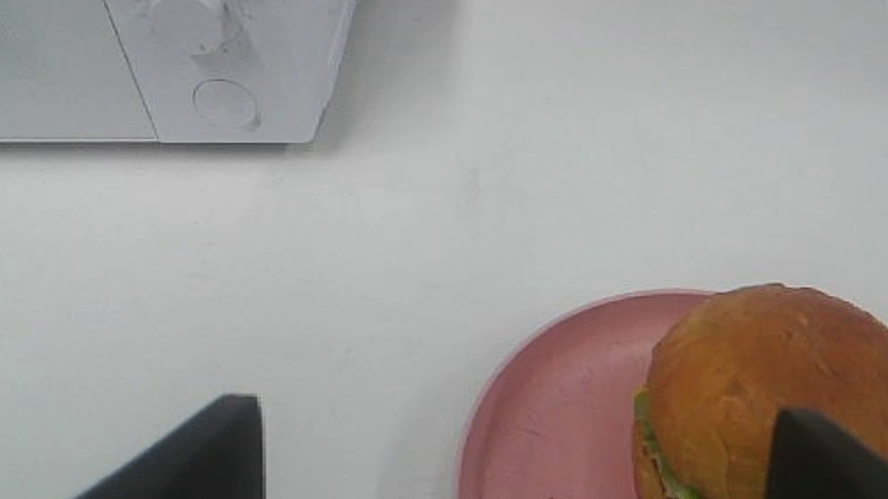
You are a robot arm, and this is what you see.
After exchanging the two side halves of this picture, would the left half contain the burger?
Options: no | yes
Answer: yes
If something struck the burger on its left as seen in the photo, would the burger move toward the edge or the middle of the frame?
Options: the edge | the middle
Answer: the edge
